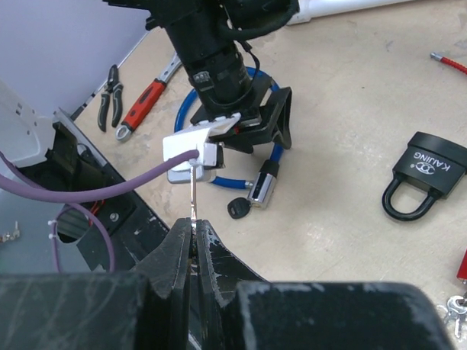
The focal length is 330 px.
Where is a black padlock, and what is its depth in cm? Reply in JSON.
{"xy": [434, 163], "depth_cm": 31.4}
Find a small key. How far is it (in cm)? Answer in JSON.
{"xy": [458, 311], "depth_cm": 28.0}
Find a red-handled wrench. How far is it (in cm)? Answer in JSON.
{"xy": [149, 97], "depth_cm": 59.7}
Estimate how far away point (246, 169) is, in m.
0.447
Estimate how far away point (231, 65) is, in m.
0.313
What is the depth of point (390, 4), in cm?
44.5
